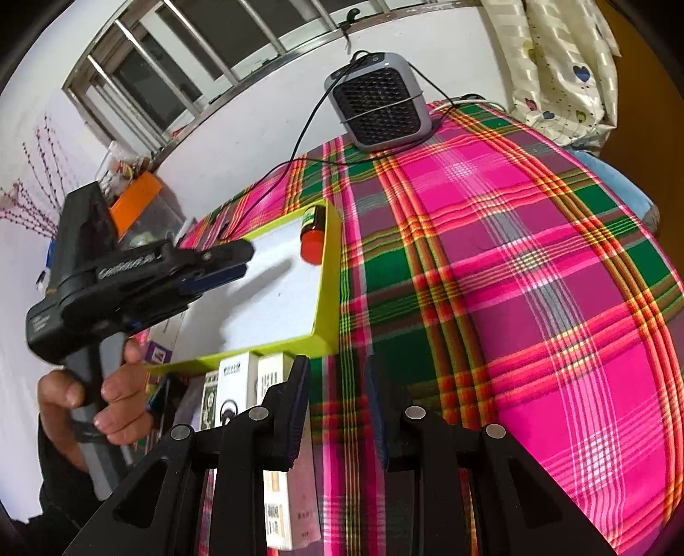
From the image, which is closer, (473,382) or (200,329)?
(473,382)

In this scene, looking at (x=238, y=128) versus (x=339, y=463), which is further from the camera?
(x=238, y=128)

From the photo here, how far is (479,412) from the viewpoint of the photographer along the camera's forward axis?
11.8cm

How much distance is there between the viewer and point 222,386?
159 mm

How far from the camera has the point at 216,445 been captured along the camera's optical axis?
0.221 feet

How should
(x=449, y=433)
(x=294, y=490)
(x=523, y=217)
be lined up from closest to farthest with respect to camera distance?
(x=449, y=433)
(x=294, y=490)
(x=523, y=217)

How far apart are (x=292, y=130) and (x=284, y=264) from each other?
508 mm

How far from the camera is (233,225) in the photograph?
0.43 meters

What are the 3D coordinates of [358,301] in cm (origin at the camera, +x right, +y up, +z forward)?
(1.4, -0.6, 20.2)

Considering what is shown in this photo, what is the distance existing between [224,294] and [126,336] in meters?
0.15

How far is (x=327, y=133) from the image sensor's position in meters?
0.60

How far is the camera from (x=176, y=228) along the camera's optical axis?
2.212 ft

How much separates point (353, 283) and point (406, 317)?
0.06 m

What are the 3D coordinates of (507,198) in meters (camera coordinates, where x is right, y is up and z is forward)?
(0.144, 0.083, 0.184)

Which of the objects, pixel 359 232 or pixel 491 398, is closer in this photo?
pixel 491 398

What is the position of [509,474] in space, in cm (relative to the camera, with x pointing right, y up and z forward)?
(4.5, -4.8, 4.7)

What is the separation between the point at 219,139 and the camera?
574 mm

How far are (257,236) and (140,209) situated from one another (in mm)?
507

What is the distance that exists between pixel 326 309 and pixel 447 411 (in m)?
0.10

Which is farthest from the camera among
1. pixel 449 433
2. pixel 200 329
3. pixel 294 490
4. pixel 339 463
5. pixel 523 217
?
pixel 200 329

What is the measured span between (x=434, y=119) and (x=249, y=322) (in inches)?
15.29

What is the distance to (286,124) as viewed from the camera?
22.42 inches

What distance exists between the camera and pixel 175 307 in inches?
7.57
